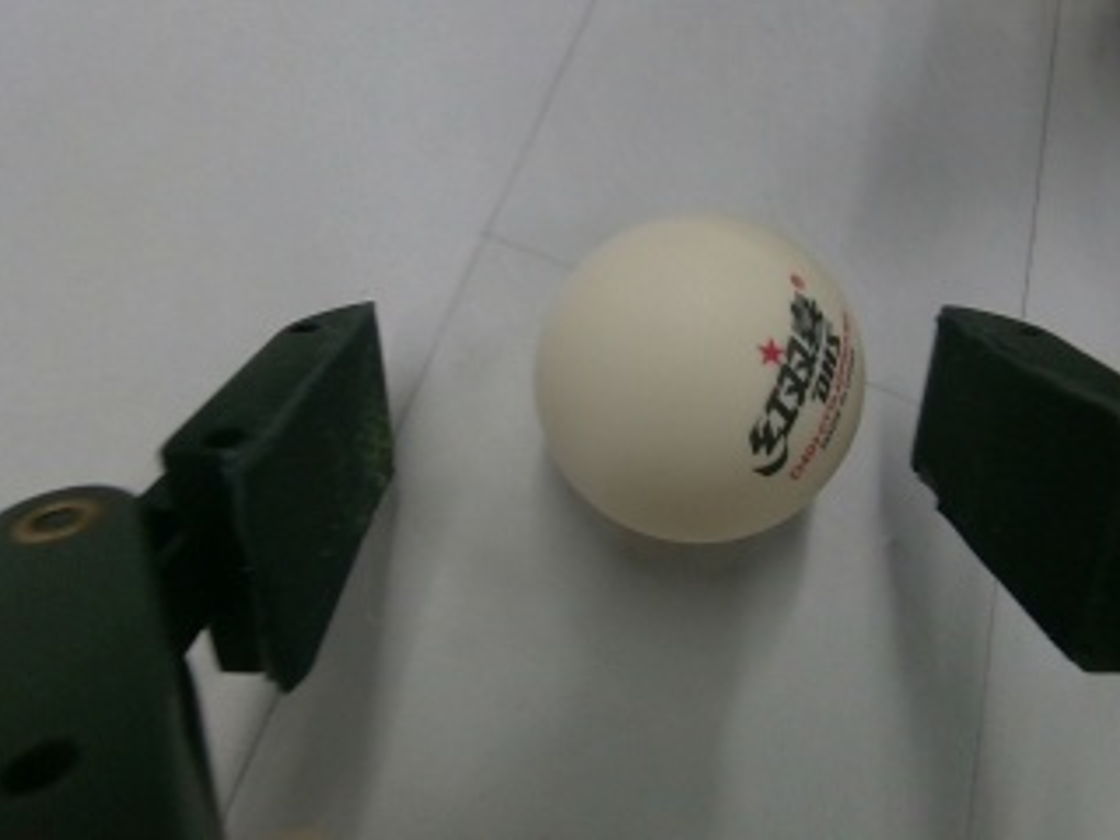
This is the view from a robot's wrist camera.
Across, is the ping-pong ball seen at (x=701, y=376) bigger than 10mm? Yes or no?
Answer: Yes.
